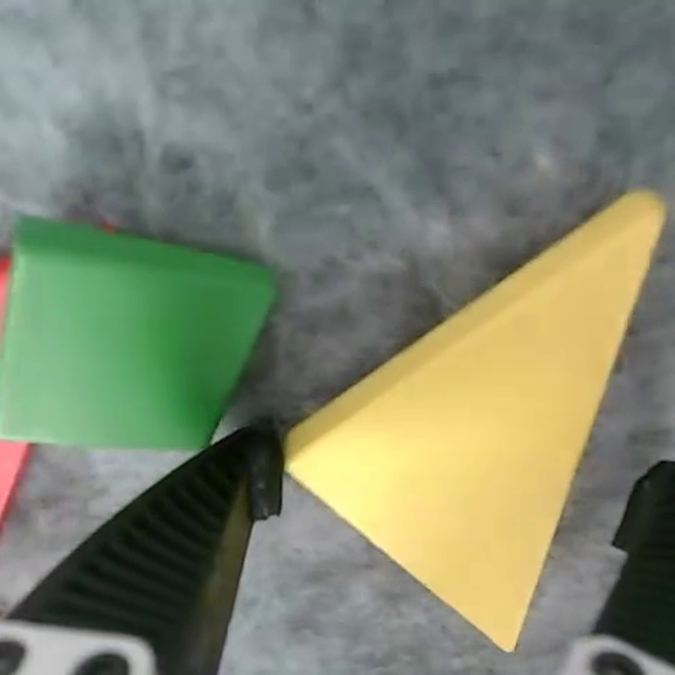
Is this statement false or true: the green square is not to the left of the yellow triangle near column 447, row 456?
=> false
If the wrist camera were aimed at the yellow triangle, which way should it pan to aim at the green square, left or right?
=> left
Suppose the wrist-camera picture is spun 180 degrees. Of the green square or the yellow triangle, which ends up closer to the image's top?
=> the yellow triangle
